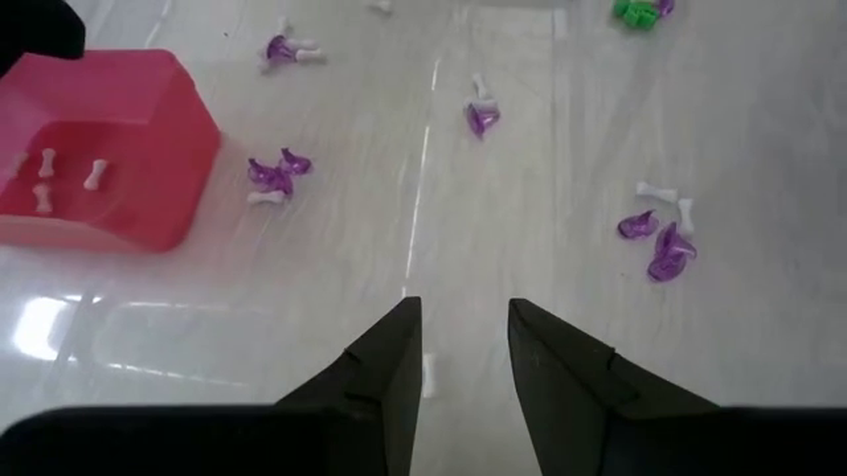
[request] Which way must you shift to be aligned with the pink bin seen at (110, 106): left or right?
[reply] left
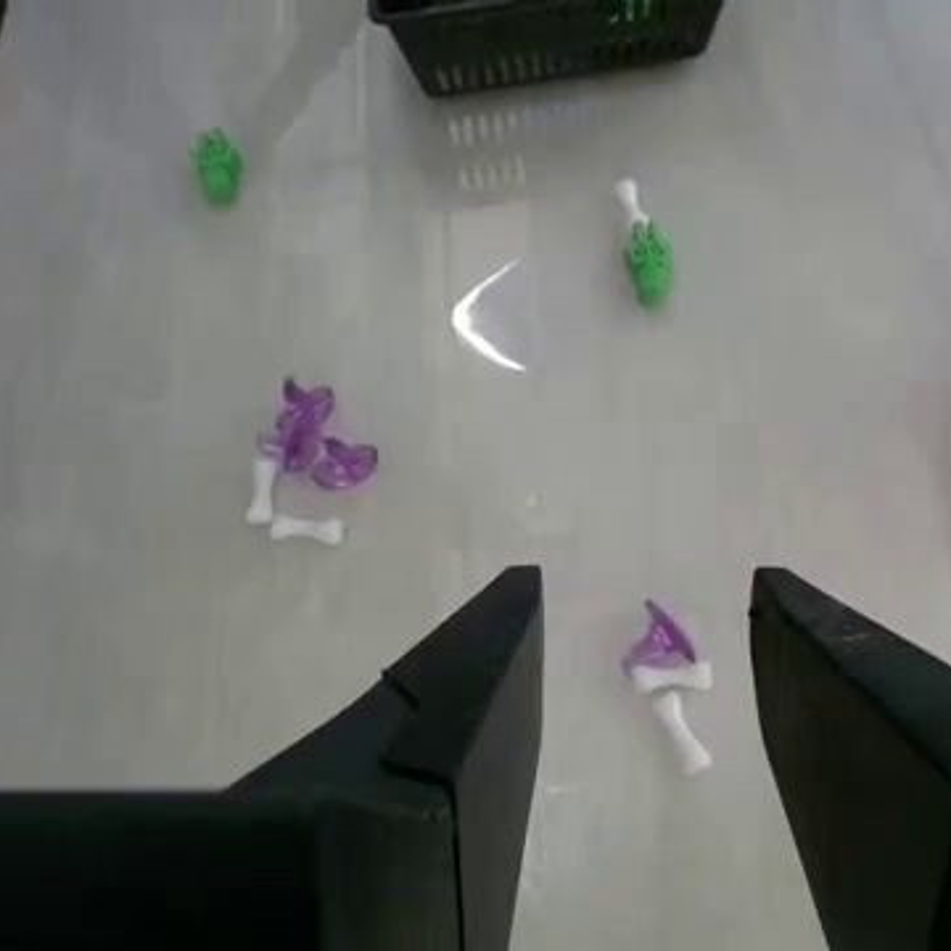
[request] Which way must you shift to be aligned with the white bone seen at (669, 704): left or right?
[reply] right
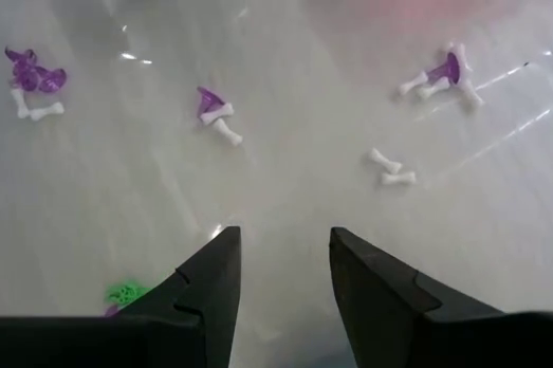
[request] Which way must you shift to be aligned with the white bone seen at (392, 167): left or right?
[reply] right
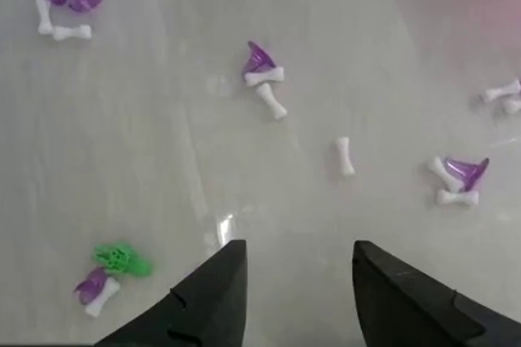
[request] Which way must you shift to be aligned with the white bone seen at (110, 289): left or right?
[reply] left
